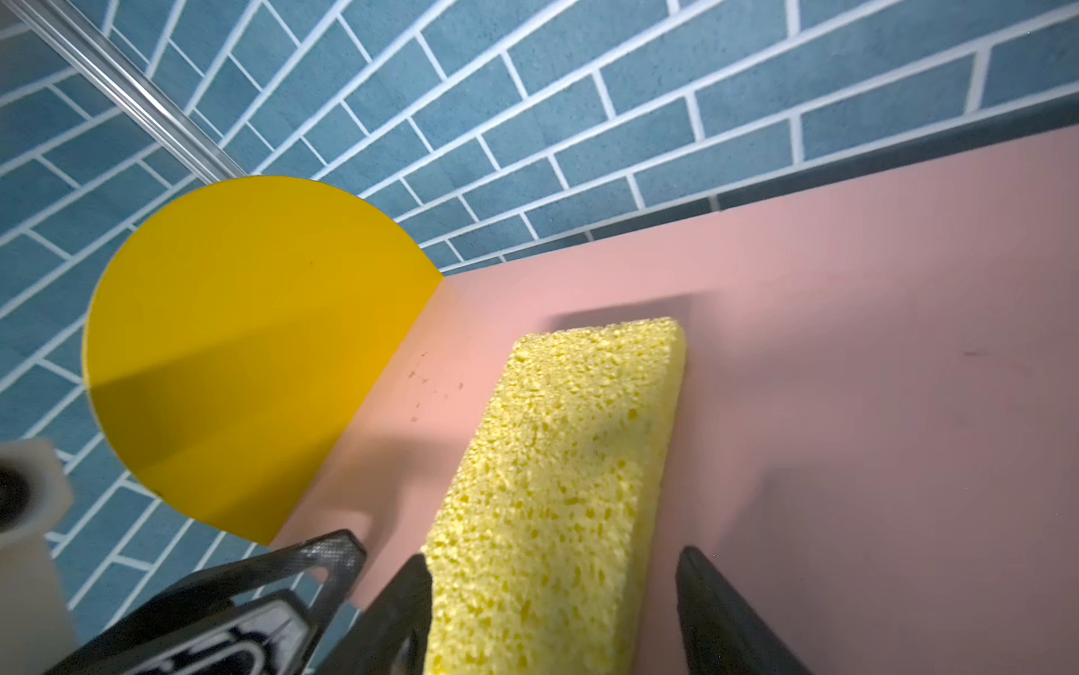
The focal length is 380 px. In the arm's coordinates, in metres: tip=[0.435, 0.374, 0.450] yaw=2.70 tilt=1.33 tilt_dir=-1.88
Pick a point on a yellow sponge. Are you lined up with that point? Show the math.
Yellow sponge: pixel (537, 544)
Going straight down, the gripper lands at: (561, 583)
Offset right in the image ≈ -0.007 m
Offset up in the image ≈ 0.011 m
Image right, in the arm's axes = (cos(yaw), sin(yaw)) = (cos(2.70), sin(2.70)) = (-0.904, 0.427)
Image up, in the arm's axes = (-sin(yaw), cos(yaw)) = (-0.427, -0.904)
Move = offset right × image right + offset up × image up = -0.007 × (-0.904, 0.427) + 0.011 × (-0.427, -0.904) = (0.002, -0.013) m
New position = tip + move = (0.435, 0.374) + (0.002, -0.013) = (0.437, 0.361) m
Distance to move = √(0.002² + (-0.013)²) = 0.013 m
Lined up (within 0.02 m)? 0.013 < 0.02, so yes
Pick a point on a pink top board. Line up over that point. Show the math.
Pink top board: pixel (871, 481)
Going straight down, the gripper lands at: (561, 583)
Offset right in the image ≈ 0.079 m
Offset up in the image ≈ 0.013 m
Image right, in the arm's axes = (cos(yaw), sin(yaw)) = (cos(2.70), sin(2.70)) = (-0.904, 0.427)
Image up, in the arm's axes = (-sin(yaw), cos(yaw)) = (-0.427, -0.904)
Move = offset right × image right + offset up × image up = 0.079 × (-0.904, 0.427) + 0.013 × (-0.427, -0.904) = (-0.077, 0.022) m
New position = tip + move = (0.435, 0.374) + (-0.077, 0.022) = (0.358, 0.396) m
Distance to move = √((-0.077)² + 0.022²) = 0.080 m
Already lined up (within 0.02 m)? 0.080 ≥ 0.02, so no
